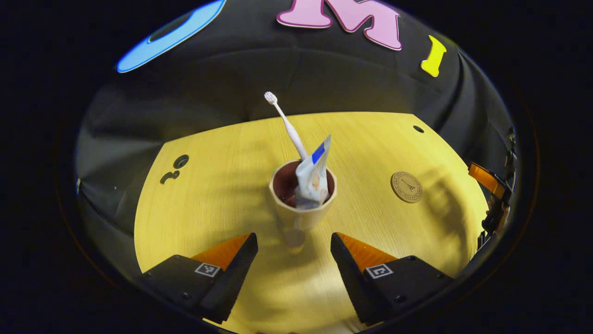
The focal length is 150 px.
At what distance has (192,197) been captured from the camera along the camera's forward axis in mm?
247

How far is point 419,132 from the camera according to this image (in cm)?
41.6

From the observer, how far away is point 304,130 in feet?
1.259

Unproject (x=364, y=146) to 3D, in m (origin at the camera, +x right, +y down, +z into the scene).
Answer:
(0.177, -0.070, 0.346)

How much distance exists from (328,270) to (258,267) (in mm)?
104

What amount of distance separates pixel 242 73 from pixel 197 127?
0.229m

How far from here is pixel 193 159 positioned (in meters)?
0.318

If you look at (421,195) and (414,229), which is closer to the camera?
(414,229)

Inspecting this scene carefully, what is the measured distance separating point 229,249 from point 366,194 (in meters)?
0.249

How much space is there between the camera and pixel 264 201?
0.252m

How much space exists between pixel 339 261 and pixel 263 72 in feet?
1.286

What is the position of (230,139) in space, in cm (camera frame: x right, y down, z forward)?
(-17.4, -9.4, 36.5)

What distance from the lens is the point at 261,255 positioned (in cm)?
18.7

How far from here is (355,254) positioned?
9.5 cm

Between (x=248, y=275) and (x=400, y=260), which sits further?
(x=248, y=275)

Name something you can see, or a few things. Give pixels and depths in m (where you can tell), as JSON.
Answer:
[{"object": "toothpaste tube", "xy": [315, 174]}, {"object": "white toothbrush", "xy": [295, 138]}, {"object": "yellow desktop", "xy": [218, 195], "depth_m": 0.255}, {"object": "round brown coaster", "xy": [406, 186], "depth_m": 0.262}, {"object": "beige cup", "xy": [303, 218], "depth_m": 0.153}]

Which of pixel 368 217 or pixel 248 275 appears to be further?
pixel 368 217

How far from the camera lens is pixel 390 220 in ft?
0.714
